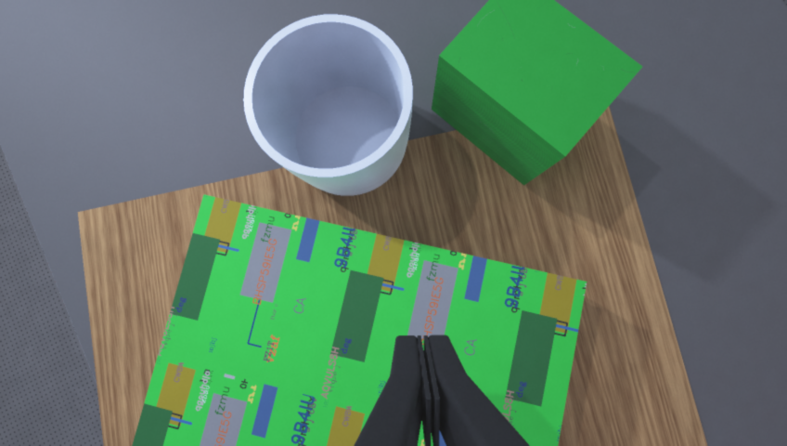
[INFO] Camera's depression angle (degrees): 83 deg
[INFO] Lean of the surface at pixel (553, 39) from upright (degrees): 90 deg
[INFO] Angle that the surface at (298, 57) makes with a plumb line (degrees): 2 deg
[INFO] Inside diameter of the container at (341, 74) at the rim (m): 0.075 m
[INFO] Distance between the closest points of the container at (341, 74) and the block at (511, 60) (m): 0.016 m
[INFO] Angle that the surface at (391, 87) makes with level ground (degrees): 87 deg
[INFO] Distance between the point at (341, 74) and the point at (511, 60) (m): 0.106 m
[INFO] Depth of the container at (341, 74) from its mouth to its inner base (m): 0.063 m
